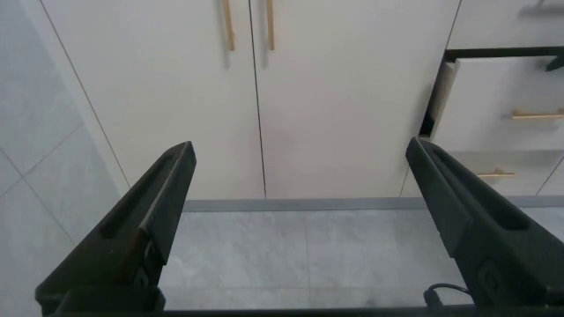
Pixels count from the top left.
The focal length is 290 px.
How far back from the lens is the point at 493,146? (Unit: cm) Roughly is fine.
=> 81 centimeters
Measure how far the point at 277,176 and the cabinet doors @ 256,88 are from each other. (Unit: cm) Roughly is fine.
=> 29 centimeters
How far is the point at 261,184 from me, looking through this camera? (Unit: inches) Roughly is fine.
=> 35 inches
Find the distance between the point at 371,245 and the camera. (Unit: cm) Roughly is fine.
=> 91 centimeters
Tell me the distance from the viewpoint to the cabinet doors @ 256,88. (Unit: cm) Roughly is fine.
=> 68 centimeters
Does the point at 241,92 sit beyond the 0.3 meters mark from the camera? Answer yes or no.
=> Yes
